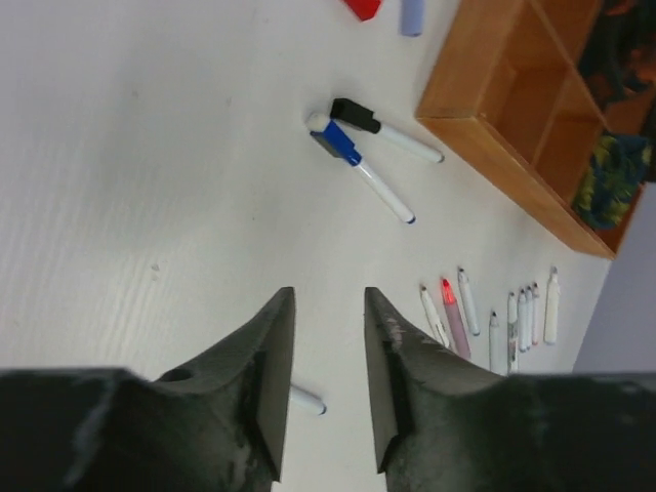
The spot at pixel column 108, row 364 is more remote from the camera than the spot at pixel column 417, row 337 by 0.098 m.
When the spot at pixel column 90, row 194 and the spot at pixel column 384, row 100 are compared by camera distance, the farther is the spot at pixel column 384, row 100.
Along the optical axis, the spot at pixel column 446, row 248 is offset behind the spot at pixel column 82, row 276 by 0.158 m.
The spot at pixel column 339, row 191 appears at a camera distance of 0.255 m.
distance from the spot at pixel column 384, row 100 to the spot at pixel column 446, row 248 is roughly 0.138 m
